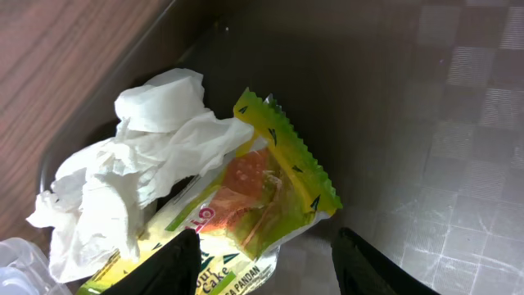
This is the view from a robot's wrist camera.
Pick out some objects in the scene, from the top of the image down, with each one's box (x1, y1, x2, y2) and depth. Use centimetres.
crumpled white tissue: [27, 69, 253, 283], 9.6 cm
yellow snack wrapper: [78, 89, 341, 295], 10.5 cm

